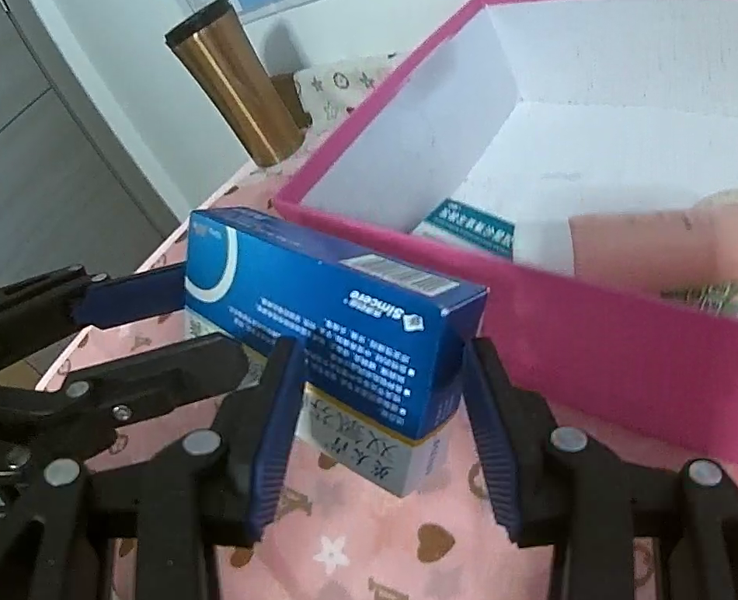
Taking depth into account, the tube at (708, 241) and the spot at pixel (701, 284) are 0.7 inches apart.
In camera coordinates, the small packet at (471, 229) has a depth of 11.1 inches.
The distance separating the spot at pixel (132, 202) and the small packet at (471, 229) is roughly 53.6 inches.
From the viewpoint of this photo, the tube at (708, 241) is 5.8 inches away.
